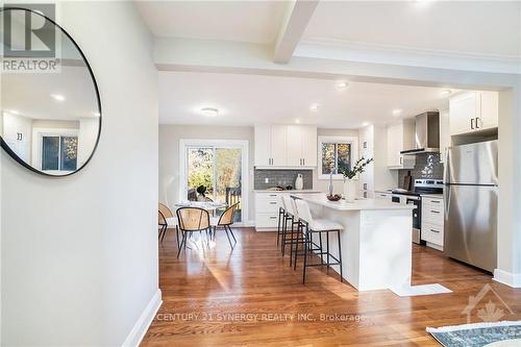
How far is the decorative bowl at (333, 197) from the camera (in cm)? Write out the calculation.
Endpoints: (326, 197), (341, 197)
Real span: about 19.0 cm
Span in the image = 341 - 326 = 15 px
Focal length: about 250 px
Distance from the camera = focal length * real span / span in the image = 250 * 19.0 / 15 = 316.7 cm
